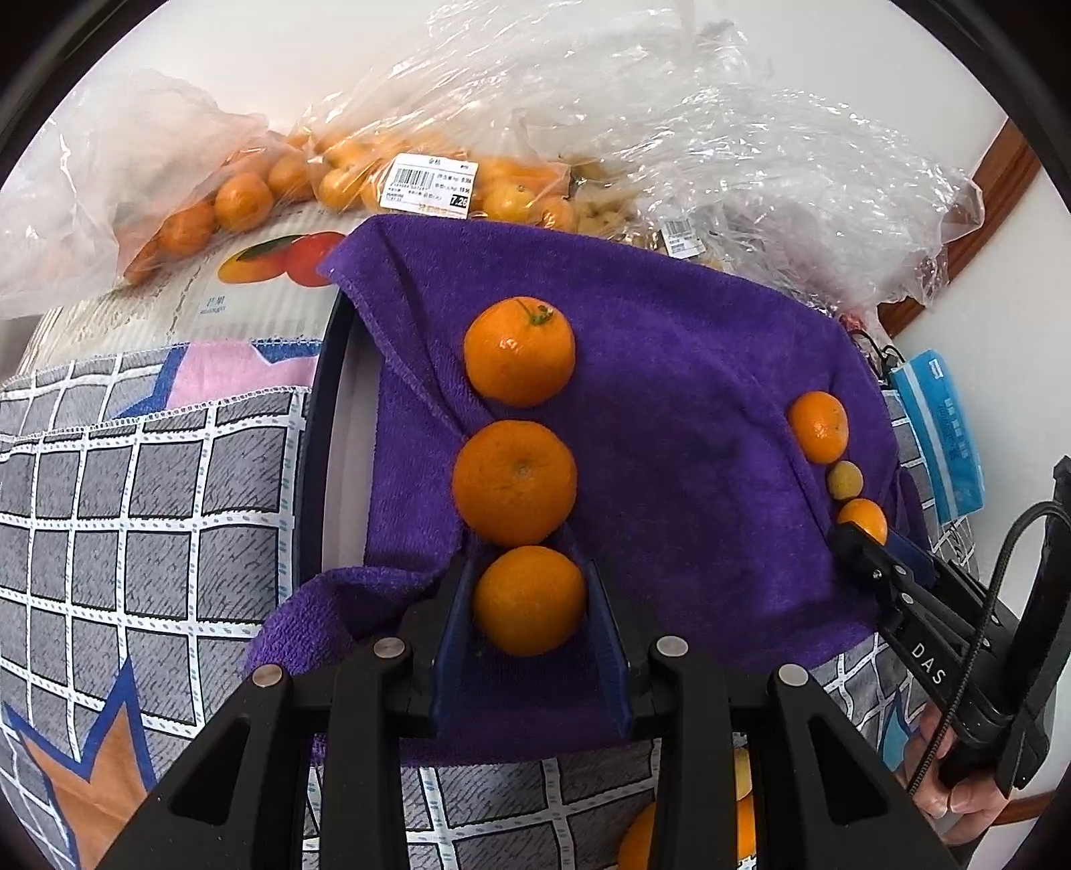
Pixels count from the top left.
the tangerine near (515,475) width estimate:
39 mm
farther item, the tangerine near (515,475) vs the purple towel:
The purple towel
